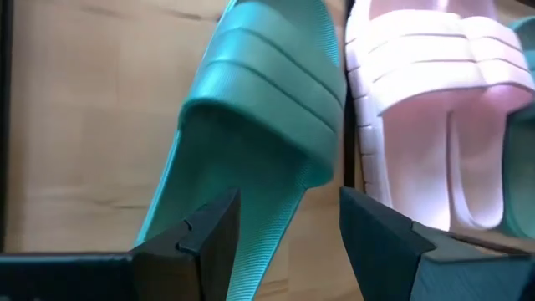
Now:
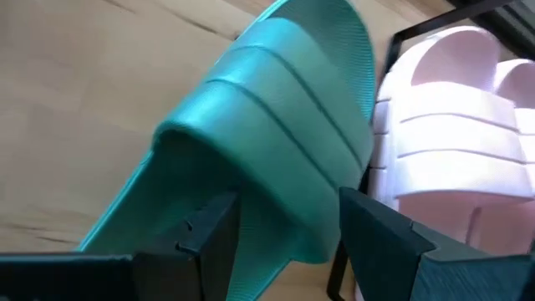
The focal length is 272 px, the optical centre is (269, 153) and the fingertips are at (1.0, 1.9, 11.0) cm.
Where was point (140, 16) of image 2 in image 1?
[138, 19]
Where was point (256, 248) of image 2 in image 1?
[277, 184]
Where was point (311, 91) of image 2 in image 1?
[285, 53]
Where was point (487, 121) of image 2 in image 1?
[438, 34]
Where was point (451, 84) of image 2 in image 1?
[402, 11]
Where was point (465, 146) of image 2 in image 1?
[424, 58]
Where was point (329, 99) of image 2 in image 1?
[300, 55]
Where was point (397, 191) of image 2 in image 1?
[378, 109]
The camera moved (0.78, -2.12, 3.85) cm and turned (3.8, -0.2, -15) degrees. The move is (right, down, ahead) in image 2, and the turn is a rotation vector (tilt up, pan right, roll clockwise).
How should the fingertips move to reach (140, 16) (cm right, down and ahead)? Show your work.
Match in image 1: (138, 19)
Lens distortion: small
Corrected for the turn = (138, 19) rotated by (-3.8, 0.2, 15) degrees = (179, 13)
Shift in x = 179 - 140 = 39 px
Pixels from centre = 179 - 269 = -90 px
Depth = (focal length * move right - pixels from centre * move ahead) / shift = (272 * 0.78 - (-90) * 3.85) / 39 = (212.16 - (-346.5)) / 39 = 558.66 / 39 = 14.3 cm
Right of the camera ≈ -6.9 cm
Down from the camera ≈ -7.3 cm
Offset = (right, down, depth) - fingertips = (-6.9, -7.3, 14.3) - (1.0, 1.9, 11.0) = (-7.9, -9.2, 3.3) cm
Between the fingers? no
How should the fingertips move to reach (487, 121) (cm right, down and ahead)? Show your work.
Match in image 1: (438, 34)
Lens distortion: small
Corrected for the turn = (438, 34) rotated by (-3.8, 0.2, 15) degrees = (458, 101)
Shift in x = 458 - 487 = -29 px
Pixels from centre = 458 - 269 = 189 px
Depth = (focal length * move right - pixels from centre * move ahead) / shift = (272 * 0.78 - 189 * 3.85) / (-29) = (212.16 - 727.65) / (-29) = -515.49 / (-29) = 17.8 cm
Right of the camera ≈ 14.5 cm
Down from the camera ≈ -2.1 cm
Offset = (right, down, depth) - fingertips = (14.5, -2.1, 17.8) - (1.0, 1.9, 11.0) = (13.5, -4.0, 6.8) cm
Between the fingers? no
